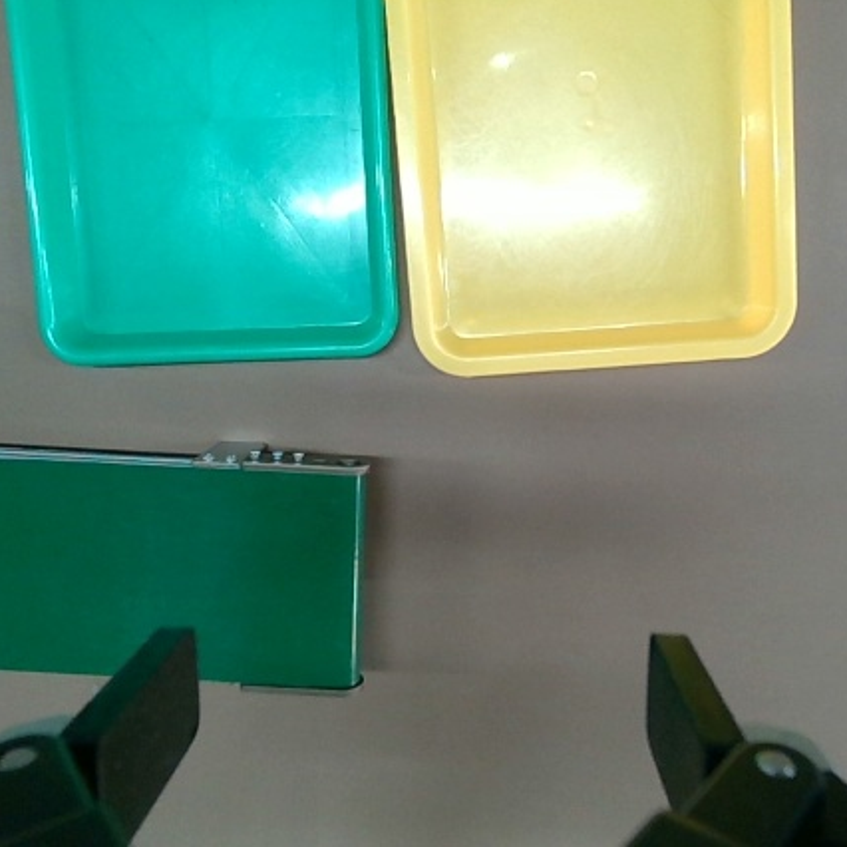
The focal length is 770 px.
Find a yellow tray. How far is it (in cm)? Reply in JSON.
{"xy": [591, 80], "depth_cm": 53.6}
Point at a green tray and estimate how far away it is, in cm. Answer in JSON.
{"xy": [199, 52], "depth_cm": 53.6}
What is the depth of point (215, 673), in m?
0.52
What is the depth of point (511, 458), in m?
0.57
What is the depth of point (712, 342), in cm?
53.6
